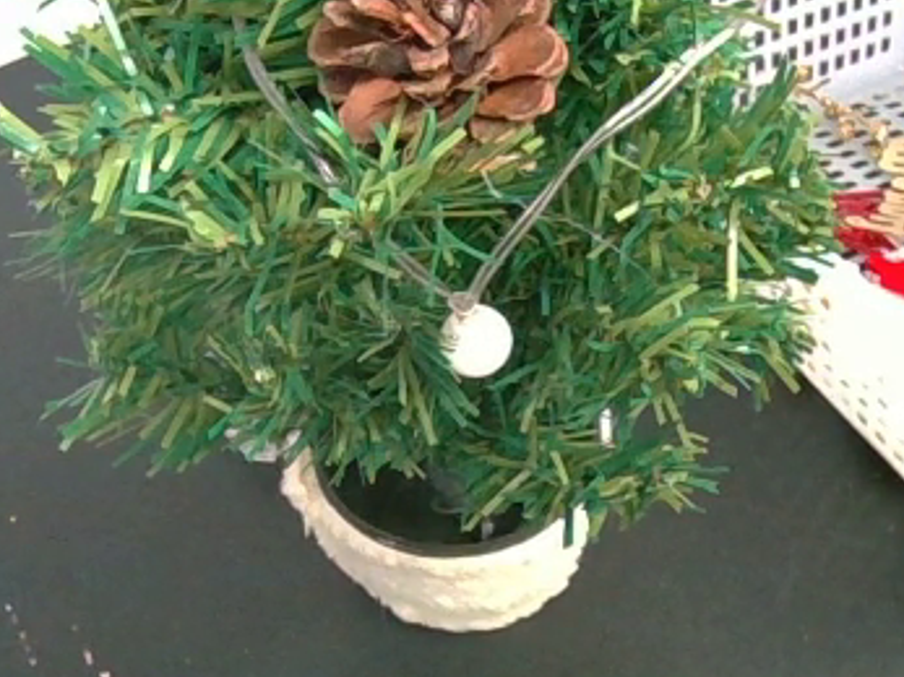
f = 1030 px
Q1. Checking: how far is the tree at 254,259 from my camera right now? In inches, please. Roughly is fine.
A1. The tree at 254,259 sits about 7 in away.

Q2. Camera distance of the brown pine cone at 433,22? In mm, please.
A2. 167 mm.

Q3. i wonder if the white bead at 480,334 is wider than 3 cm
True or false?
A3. false

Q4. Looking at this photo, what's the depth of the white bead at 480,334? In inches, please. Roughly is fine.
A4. About 8 in from the camera.

